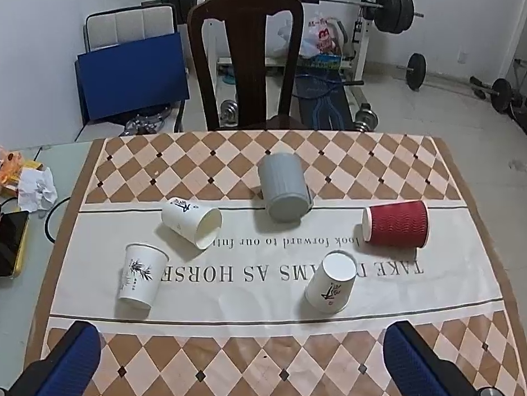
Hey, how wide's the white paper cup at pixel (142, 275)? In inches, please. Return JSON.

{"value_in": 2.4}

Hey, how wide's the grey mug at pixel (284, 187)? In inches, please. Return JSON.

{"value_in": 3.0}

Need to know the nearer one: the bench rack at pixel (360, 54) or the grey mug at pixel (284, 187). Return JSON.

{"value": "grey mug"}

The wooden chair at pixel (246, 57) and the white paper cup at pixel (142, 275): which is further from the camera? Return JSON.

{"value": "wooden chair"}

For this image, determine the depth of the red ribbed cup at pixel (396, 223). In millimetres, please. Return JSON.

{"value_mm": 530}

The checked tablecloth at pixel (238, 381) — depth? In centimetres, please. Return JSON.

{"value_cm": 44.2}

